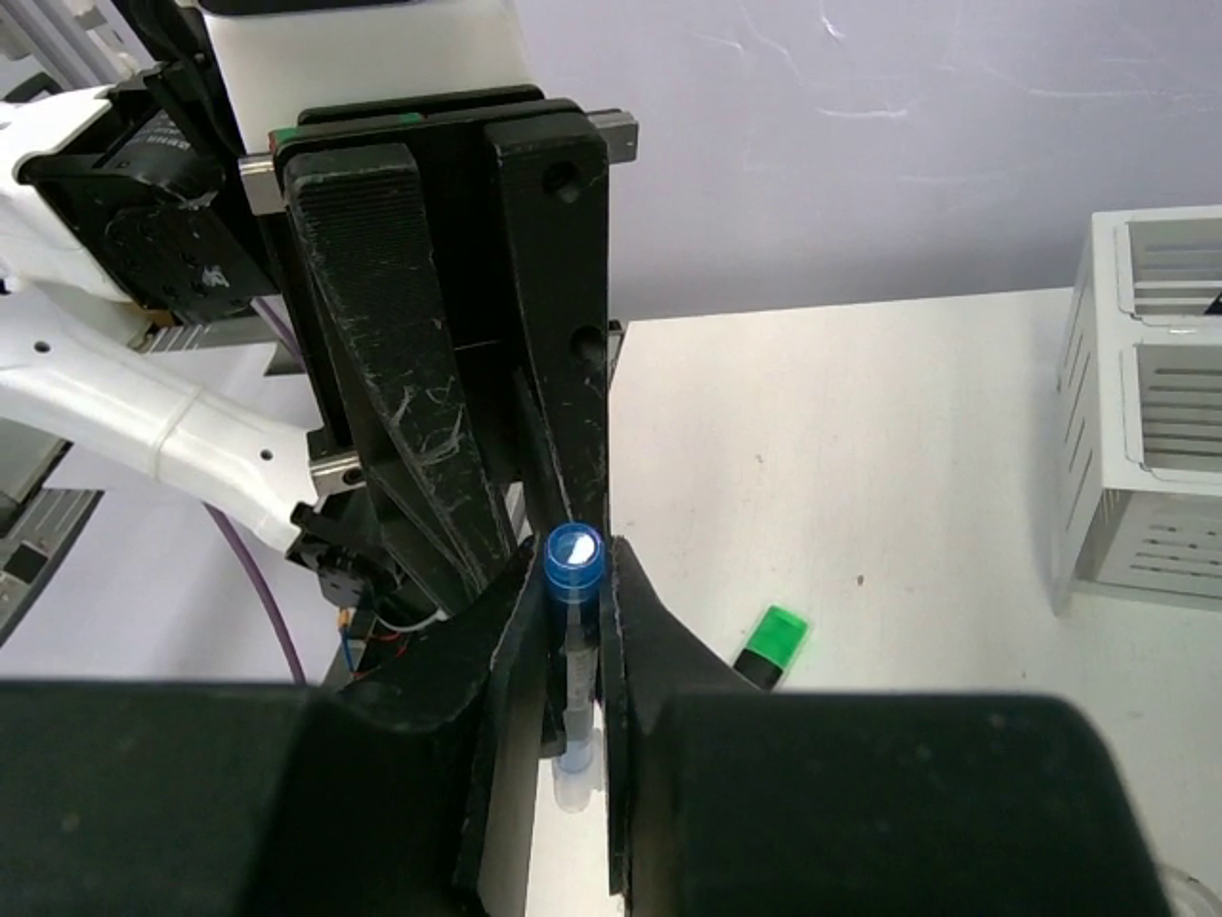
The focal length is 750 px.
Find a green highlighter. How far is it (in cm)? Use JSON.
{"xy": [774, 644], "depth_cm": 44.3}
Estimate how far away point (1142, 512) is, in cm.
32.9
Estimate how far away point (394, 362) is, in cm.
14.2
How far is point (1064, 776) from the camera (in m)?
0.031
